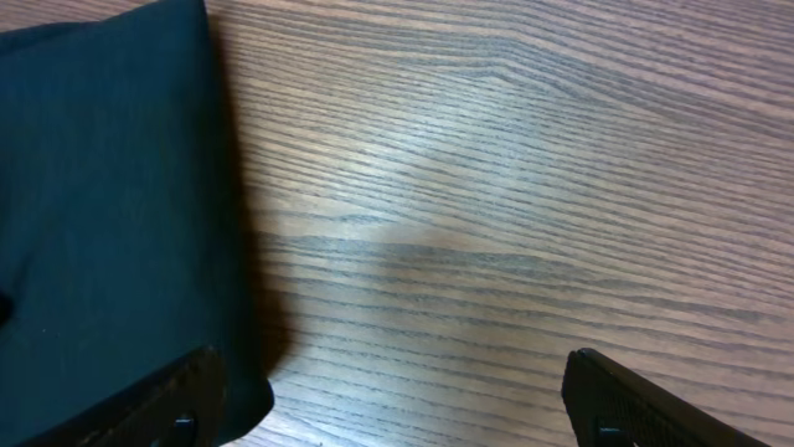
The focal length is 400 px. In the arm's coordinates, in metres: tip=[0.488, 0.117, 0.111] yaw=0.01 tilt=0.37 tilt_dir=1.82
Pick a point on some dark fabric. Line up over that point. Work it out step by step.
Dark fabric: pixel (125, 286)
Going straight down, the gripper lands at: (415, 273)
Error right in the image ~ -0.147 m
Error up in the image ~ -0.006 m
Image right, in the arm's axes = (cos(yaw), sin(yaw)) = (cos(0.01), sin(0.01)) = (1.000, 0.010)
Image up, in the arm's axes = (-sin(yaw), cos(yaw)) = (-0.010, 1.000)
Move = error right * image right + error up * image up = -0.147 * (1.000, 0.010) + (-0.006) * (-0.010, 1.000) = (-0.147, -0.007) m
New position = tip + move = (0.488, 0.117) + (-0.147, -0.007) = (0.341, 0.110) m
Distance to move = sqrt((-0.147)**2 + (-0.007)**2) = 0.147 m
Lined up already (within 0.02 m)? 0.147 >= 0.02, so no
